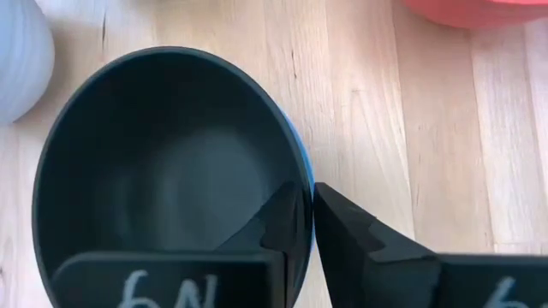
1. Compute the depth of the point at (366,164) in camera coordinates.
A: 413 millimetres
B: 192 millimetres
B: 192 millimetres
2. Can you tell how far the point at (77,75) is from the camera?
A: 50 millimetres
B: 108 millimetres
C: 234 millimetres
C: 234 millimetres
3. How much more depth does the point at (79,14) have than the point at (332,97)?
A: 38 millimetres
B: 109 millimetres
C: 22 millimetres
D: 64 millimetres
A: 38 millimetres
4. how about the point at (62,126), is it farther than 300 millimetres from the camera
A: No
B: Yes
A: No
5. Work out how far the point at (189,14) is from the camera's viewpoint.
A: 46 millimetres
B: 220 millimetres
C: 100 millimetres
B: 220 millimetres
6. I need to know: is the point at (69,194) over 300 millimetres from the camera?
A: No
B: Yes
A: No
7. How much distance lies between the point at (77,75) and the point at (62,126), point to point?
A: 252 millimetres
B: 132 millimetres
B: 132 millimetres
